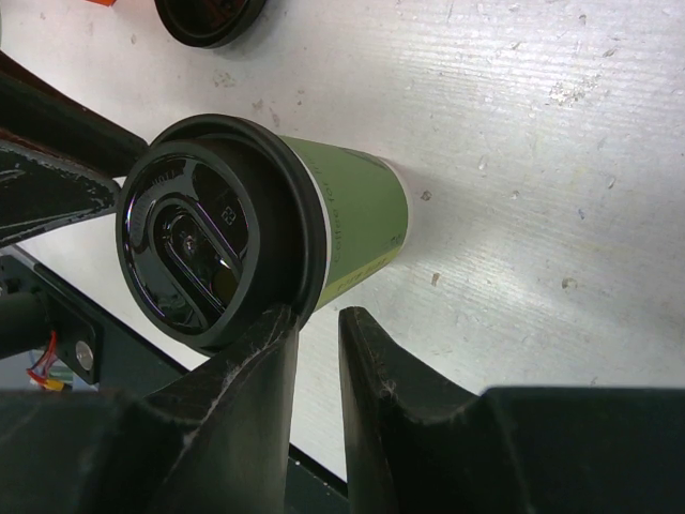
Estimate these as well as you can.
1. Say whether pixel (33, 161) sits closer to the lens than pixel (608, 335) does. Format: JSON
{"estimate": true}
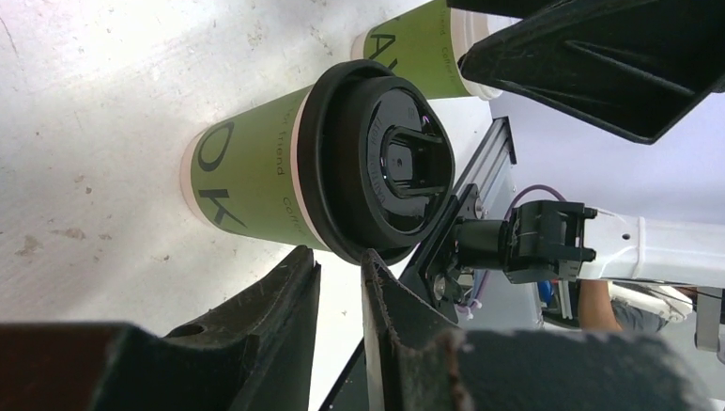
2. Say whether pixel (486, 91) sits closer to the lens than pixel (595, 277) does. Format: JSON
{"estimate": true}
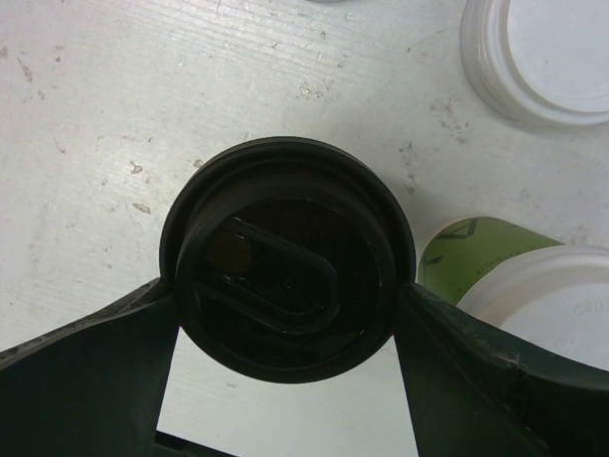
3. Say whether pixel (505, 411) sits closer to the lens than pixel (553, 334) does. Format: JSON
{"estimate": true}
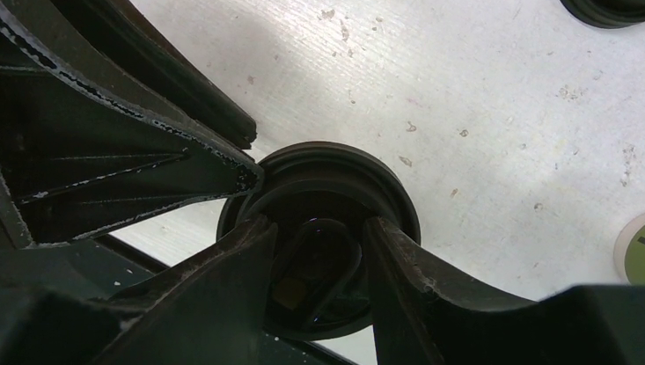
4. Say whether pixel (76, 15) sits closer to the lens than pixel (236, 285) does. Format: JSON
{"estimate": false}
